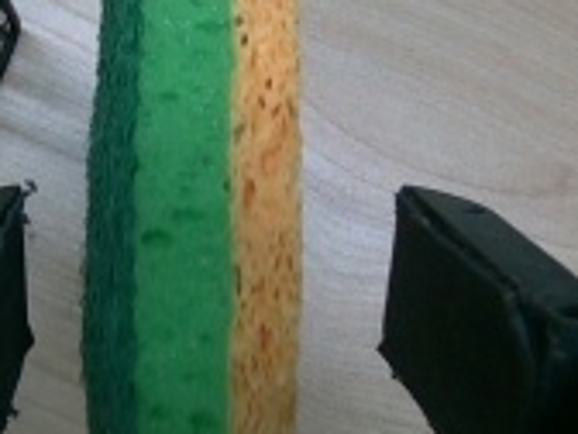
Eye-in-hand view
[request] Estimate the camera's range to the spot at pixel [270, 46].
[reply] 9.4 centimeters
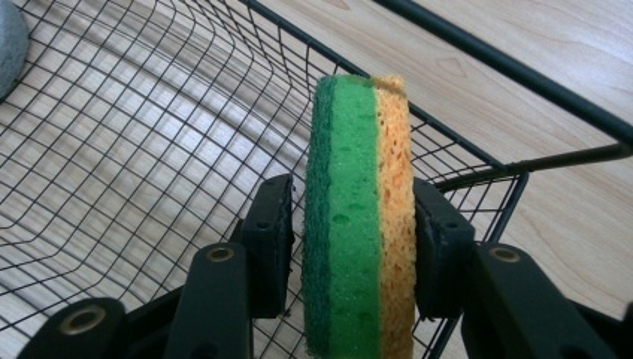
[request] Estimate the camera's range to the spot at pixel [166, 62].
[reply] 18.6 centimeters
